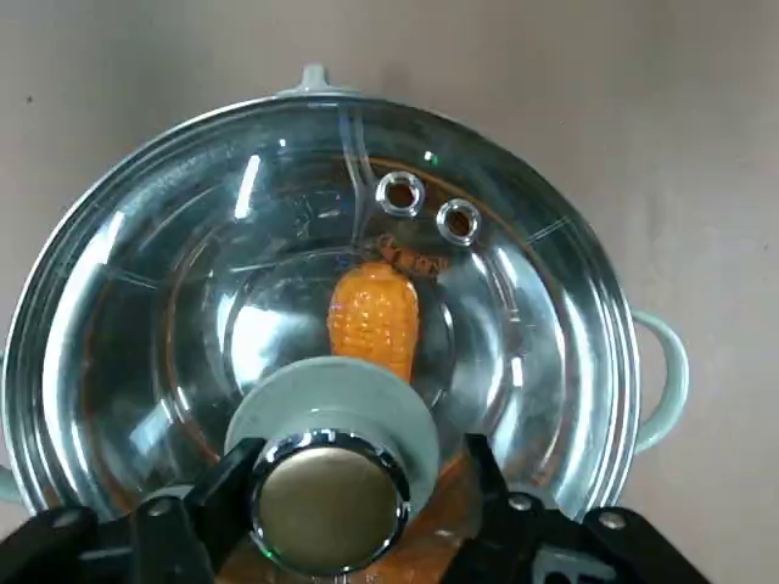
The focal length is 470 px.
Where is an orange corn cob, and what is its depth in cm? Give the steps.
Pixel: (374, 319)
Opposite edges: (329, 307), (419, 326)
Apparent span = √((419 - 329)² + (326 - 307)²) = 92 px
Real span ≈ 4.8 cm
Depth = focal length × real span / apparent span = 470 × 4.8 / 92 = 24.5 cm
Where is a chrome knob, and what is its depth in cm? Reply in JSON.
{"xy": [330, 504], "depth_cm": 12.3}
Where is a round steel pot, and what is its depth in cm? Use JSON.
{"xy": [609, 353], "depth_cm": 20.3}
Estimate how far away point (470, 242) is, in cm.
22.4
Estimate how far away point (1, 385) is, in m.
0.17
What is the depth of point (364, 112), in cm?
19.0
